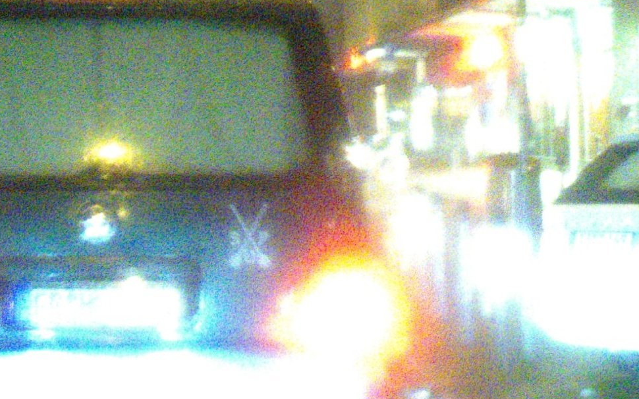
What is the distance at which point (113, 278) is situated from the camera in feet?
22.9

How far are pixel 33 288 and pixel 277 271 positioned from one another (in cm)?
75

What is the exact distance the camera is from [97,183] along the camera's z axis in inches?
273

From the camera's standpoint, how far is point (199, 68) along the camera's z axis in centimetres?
710

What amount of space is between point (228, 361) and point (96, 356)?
1.33 feet

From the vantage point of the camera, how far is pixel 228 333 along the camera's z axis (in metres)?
6.93

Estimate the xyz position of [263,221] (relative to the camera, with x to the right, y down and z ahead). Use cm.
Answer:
(-17, 7, 694)

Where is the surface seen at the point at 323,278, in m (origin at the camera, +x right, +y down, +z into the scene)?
(0.01, 0.24, 6.98)

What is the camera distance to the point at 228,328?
22.9ft

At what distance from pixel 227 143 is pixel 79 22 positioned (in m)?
0.60

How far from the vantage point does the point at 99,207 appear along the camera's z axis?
691 cm

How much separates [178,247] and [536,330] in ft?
15.6

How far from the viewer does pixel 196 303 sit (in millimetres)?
6948

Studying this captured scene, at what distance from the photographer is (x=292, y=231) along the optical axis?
6978 mm

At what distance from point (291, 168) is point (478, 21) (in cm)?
653

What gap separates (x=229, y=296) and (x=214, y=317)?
0.08 metres

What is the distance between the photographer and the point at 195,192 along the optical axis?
22.8 ft

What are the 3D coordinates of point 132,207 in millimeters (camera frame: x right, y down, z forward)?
(-575, 25, 6899)
